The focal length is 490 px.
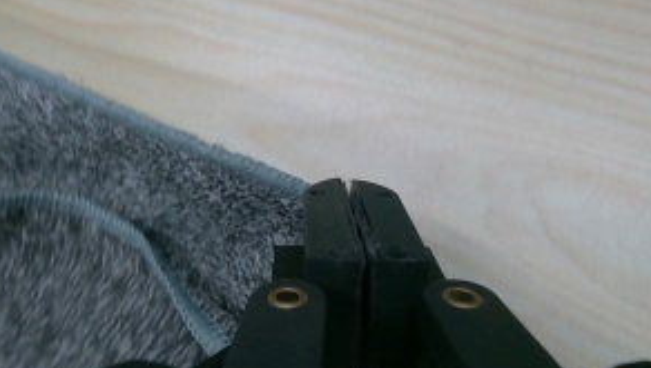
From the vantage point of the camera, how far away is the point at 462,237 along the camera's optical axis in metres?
0.139

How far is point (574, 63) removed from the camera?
15.7 cm

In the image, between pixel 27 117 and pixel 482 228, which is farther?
pixel 27 117

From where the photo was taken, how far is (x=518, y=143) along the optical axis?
5.84 inches

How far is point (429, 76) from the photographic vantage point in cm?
16.2

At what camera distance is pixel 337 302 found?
79 millimetres

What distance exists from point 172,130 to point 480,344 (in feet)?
0.429

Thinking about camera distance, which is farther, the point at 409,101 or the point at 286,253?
the point at 409,101

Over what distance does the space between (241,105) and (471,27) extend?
83mm

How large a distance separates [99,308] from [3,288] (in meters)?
0.039

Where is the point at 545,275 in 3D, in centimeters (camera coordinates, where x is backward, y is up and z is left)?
(-13.2, -2.5, -5.9)

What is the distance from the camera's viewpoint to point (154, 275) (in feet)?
0.437

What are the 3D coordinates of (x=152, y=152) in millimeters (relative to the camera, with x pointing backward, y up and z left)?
(-161, 11, 58)

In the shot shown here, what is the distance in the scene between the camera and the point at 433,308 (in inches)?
2.75

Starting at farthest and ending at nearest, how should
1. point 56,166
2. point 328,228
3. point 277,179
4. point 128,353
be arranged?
1. point 56,166
2. point 277,179
3. point 128,353
4. point 328,228

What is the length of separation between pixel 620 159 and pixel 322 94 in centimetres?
9.2

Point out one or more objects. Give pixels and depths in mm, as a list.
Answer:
- towel (1, 255): 151 mm

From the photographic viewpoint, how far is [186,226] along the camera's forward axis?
0.143 meters
